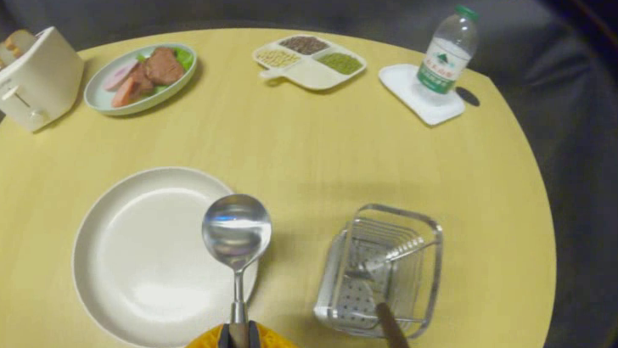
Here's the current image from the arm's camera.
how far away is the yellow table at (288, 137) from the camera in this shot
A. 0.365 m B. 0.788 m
A

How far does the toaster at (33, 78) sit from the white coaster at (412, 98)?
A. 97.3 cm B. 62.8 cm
B

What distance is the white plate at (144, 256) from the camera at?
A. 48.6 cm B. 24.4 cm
B

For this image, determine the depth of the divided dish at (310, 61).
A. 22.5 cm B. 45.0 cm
B

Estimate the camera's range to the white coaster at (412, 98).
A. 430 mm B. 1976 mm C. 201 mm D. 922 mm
A

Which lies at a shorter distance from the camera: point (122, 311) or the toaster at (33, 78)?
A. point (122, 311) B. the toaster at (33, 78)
A

